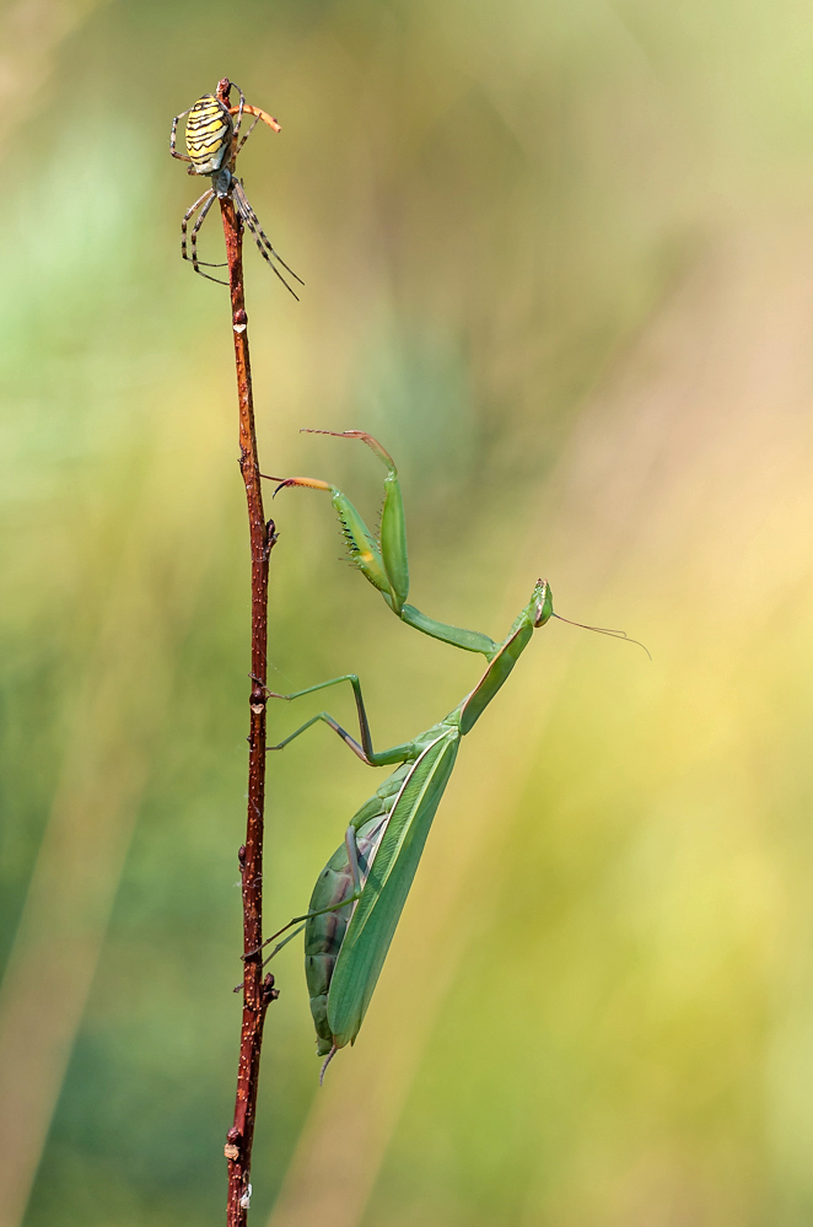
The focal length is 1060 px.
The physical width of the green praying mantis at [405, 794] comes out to 0.02 m.
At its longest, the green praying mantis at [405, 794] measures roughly 0.08 m.
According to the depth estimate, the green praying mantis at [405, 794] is 0.14 m from the camera.
